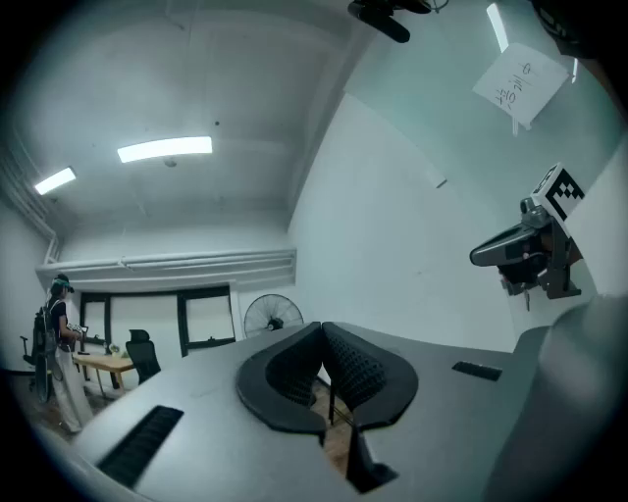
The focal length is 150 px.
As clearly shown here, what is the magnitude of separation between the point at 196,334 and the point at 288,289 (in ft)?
5.69

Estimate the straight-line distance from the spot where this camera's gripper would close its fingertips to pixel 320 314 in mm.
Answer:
1695

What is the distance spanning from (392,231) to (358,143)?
651mm

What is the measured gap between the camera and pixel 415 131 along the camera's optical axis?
1.613 feet

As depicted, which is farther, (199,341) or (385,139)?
(199,341)

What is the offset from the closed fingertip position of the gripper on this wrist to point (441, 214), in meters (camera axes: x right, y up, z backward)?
(0.492, 0.204, -0.386)

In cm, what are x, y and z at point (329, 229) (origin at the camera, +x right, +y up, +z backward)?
(10.0, 19.3, -133.4)

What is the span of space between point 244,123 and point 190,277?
2.36 meters

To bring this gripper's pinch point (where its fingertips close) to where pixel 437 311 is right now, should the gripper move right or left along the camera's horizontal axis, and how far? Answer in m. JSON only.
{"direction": "right", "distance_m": 0.516}

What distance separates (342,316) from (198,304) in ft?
7.73

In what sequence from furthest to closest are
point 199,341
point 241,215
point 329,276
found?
point 241,215
point 199,341
point 329,276

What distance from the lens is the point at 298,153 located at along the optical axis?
209.2 cm

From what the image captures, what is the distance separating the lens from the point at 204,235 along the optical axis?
2108 mm

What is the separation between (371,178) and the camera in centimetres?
81.8

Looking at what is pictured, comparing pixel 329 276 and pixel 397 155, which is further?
pixel 329 276

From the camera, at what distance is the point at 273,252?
6.799ft

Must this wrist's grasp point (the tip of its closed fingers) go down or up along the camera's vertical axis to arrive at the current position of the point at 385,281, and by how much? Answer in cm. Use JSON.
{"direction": "down", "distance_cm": 12.4}

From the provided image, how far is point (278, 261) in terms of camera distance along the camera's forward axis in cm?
258.2

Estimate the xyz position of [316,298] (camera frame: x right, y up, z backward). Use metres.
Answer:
(-0.021, -0.566, -1.719)

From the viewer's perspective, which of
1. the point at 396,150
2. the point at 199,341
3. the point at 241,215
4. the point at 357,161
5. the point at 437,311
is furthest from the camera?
the point at 241,215

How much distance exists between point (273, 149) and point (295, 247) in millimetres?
1535

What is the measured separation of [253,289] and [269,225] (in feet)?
3.83

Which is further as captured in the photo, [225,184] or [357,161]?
[225,184]

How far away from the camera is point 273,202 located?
2887 millimetres

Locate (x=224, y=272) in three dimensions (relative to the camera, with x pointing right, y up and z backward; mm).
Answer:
(-1511, -338, -2148)

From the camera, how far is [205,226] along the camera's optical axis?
216.6 centimetres

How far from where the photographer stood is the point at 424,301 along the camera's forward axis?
0.59m
